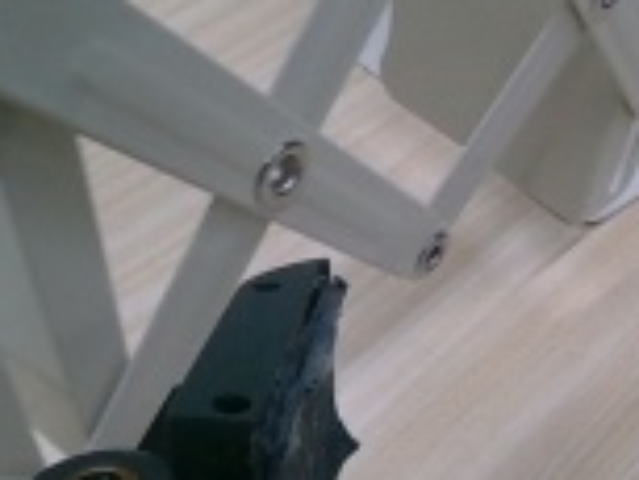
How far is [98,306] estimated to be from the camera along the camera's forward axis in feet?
0.400

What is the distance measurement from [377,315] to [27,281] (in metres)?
0.142

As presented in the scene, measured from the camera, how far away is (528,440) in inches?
8.50

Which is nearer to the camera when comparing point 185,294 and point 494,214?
point 185,294

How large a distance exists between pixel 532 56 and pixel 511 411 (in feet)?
0.309

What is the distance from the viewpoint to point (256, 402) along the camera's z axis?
0.077 meters

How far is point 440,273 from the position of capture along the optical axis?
10.00 inches

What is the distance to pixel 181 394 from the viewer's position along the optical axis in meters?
0.079

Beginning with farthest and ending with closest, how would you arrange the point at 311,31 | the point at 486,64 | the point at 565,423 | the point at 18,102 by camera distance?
the point at 486,64
the point at 565,423
the point at 311,31
the point at 18,102

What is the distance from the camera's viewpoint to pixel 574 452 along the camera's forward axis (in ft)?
0.700

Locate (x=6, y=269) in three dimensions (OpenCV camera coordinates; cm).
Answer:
(-3.5, 0.4, 10.8)

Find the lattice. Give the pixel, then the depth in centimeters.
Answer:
[68, 43], 9.2 centimeters

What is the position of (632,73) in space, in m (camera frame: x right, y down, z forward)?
(0.070, -0.037, 0.196)

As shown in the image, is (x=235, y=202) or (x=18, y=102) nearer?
(x=18, y=102)

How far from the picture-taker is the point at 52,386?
0.404ft

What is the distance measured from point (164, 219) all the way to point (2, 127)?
17.2cm

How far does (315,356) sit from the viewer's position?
93 millimetres

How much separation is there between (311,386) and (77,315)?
0.138 ft
